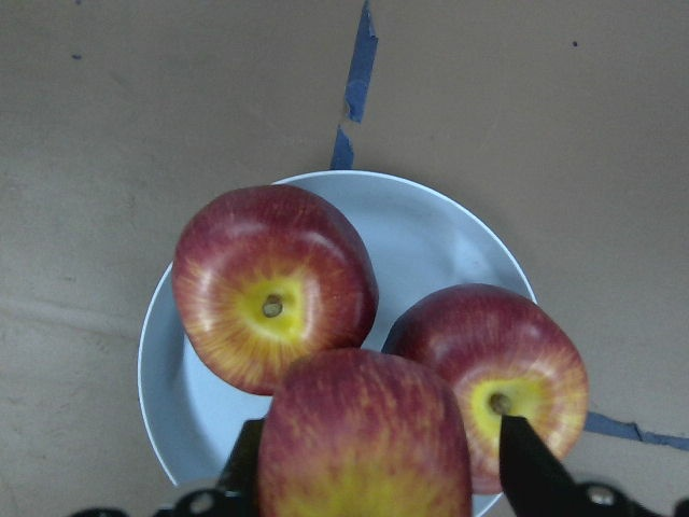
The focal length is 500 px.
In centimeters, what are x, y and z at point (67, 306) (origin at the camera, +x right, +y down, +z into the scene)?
(-13.2, 2.2, 23.7)

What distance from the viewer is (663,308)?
243 mm

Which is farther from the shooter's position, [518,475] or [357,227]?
[357,227]

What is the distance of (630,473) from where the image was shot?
0.832ft

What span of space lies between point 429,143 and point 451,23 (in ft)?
0.18

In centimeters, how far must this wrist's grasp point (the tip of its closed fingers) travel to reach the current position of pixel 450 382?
3.2

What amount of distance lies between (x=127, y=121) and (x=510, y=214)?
18.3cm

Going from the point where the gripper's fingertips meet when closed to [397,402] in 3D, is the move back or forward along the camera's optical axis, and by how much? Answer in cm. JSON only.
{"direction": "back", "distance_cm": 3.7}

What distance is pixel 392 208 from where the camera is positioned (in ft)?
0.75

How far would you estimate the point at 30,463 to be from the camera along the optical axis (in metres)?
0.24

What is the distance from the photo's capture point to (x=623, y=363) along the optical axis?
24.5 cm

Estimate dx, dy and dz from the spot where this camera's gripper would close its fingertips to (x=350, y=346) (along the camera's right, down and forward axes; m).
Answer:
(-0.011, -0.028, 0.015)

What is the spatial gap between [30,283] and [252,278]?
5.43 inches

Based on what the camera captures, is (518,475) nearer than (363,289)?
Yes

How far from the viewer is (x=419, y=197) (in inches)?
8.72

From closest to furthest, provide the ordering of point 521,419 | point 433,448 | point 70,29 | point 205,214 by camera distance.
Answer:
point 433,448 < point 521,419 < point 205,214 < point 70,29

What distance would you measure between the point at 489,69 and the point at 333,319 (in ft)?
0.46

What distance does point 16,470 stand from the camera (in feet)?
0.81

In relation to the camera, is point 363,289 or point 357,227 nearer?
point 363,289

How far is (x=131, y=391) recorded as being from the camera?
0.24 meters

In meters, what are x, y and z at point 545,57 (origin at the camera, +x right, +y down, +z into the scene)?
(0.091, -0.093, 0.229)

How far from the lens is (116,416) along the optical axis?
24.3 cm

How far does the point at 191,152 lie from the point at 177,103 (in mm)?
22

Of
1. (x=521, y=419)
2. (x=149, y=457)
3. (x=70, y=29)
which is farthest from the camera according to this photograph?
(x=149, y=457)

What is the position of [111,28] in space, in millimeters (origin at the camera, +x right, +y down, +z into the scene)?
(-105, -104, 224)

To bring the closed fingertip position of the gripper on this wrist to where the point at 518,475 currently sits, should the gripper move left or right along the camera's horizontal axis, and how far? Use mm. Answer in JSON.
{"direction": "right", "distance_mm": 35}

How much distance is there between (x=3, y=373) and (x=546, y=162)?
278mm
